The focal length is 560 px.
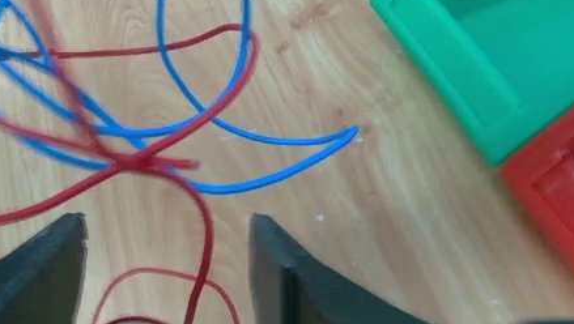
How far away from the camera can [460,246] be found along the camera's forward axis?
294 millimetres

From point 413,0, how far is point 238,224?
0.496 feet

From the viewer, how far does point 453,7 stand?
1.150ft

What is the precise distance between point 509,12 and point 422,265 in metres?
0.16

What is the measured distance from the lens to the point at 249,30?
363 mm

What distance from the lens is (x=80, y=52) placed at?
0.38m

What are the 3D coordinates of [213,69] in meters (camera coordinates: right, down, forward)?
(-0.048, -0.059, 0.360)

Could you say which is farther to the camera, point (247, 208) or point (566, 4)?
point (566, 4)

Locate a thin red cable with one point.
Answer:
(208, 238)

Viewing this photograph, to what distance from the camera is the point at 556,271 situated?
28.5 centimetres

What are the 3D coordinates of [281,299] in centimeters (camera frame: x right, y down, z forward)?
(-0.1, 2.3, 9.7)

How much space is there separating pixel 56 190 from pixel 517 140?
0.830 feet

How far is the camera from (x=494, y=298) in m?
0.28

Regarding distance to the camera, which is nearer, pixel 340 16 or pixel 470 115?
pixel 470 115

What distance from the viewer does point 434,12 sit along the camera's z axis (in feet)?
0.99

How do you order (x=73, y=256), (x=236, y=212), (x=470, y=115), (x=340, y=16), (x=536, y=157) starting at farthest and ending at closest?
(x=340, y=16)
(x=236, y=212)
(x=470, y=115)
(x=536, y=157)
(x=73, y=256)

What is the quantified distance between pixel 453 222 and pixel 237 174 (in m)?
0.12

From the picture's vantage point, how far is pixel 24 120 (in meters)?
0.36
